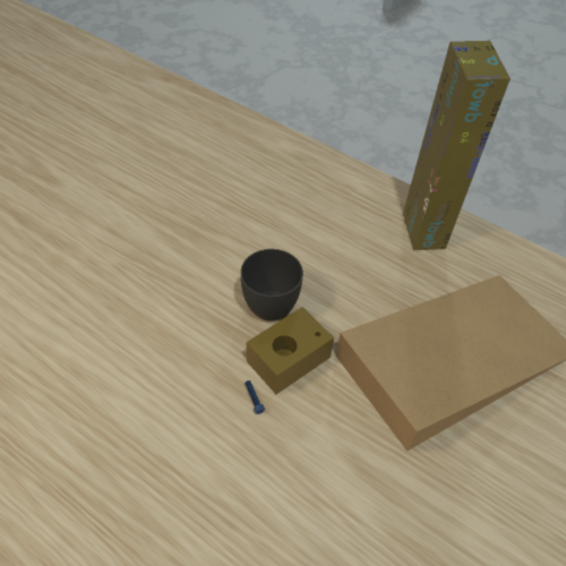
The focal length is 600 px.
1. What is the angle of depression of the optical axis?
51 deg
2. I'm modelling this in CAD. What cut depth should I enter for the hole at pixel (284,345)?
2.2 centimetres
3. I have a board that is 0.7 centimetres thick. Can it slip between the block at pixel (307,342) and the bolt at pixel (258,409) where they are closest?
Yes
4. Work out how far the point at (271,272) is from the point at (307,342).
9.3 centimetres
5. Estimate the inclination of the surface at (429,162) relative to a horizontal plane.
90 deg
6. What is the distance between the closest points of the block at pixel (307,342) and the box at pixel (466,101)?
15.3 centimetres
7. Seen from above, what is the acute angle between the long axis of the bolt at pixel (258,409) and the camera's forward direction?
25 deg
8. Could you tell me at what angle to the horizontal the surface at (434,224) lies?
90 deg
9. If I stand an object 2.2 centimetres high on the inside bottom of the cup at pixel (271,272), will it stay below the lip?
Yes
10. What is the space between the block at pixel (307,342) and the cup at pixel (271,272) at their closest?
0.9 centimetres
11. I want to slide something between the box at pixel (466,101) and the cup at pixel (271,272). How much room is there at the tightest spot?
13.6 centimetres
